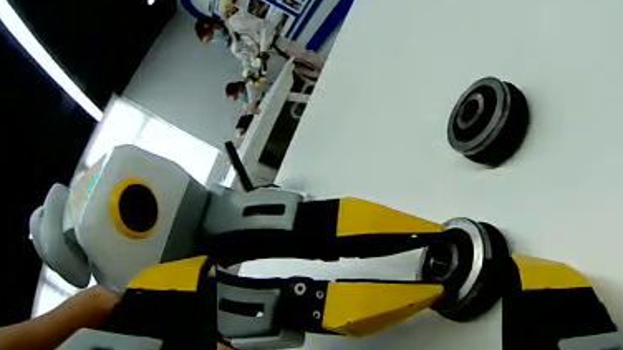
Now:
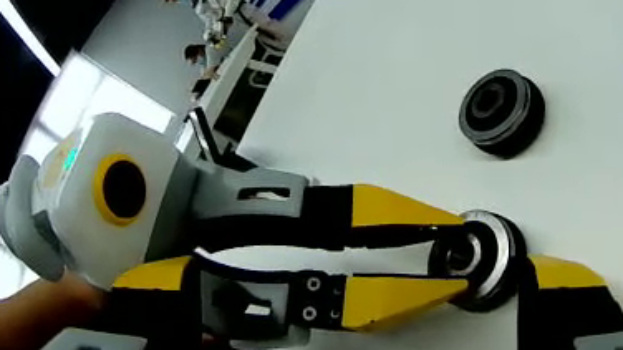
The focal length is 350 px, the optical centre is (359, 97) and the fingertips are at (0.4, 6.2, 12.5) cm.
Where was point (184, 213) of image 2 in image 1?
[197, 229]
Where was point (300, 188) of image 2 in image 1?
[294, 203]
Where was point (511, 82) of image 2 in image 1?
[491, 90]
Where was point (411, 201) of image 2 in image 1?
[394, 212]
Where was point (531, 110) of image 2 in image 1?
[510, 116]
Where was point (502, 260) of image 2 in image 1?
[477, 264]
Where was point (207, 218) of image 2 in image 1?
[217, 233]
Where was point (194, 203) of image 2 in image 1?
[206, 221]
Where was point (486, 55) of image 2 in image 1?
[472, 62]
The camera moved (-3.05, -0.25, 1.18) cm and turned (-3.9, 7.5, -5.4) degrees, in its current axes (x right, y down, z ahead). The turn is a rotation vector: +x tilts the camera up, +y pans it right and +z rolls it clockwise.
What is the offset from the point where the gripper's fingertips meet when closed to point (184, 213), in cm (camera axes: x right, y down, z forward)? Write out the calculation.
In image 1: (197, 229)
Lens distortion: too large to triangulate
Depth: about 13.9 cm
Right of the camera: about -8.0 cm
Down from the camera: about 5.3 cm
From the fingertips = (right, down, depth) - fingertips = (-8.0, 5.3, 13.9) - (0.4, 6.2, 12.5) = (-8.4, -0.9, 1.4) cm
Between the fingers? no
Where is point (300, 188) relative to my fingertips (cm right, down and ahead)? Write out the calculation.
In image 1: (294, 203)
Lens distortion: small
With the camera's turn undone = (294, 203) rotated by (3.9, -7.5, 5.4) degrees = (238, 172)
Parallax in x = 238 - 300 = -62 px
Pixels from centre = 238 - 359 = -121 px
Depth = (focal length * move right - pixels from centre * move ahead) / parallax = (350 * (-3.05) - (-121) * 1.18) / (-62) = (-1067.5 - (-142.78)) / (-62) = -924.72 / (-62) = 14.9 cm
Right of the camera = (x - centre x) * depth / focal length = (300 - 359) * 14.9 / 350 = -2.5 cm
Down from the camera = (y - centre y) * depth / focal length = (188 - 97) * 14.9 / 350 = 3.9 cm
From the fingertips = (right, down, depth) - fingertips = (-2.5, 3.9, 14.9) - (0.4, 6.2, 12.5) = (-2.9, -2.3, 2.4) cm
Between the fingers? no
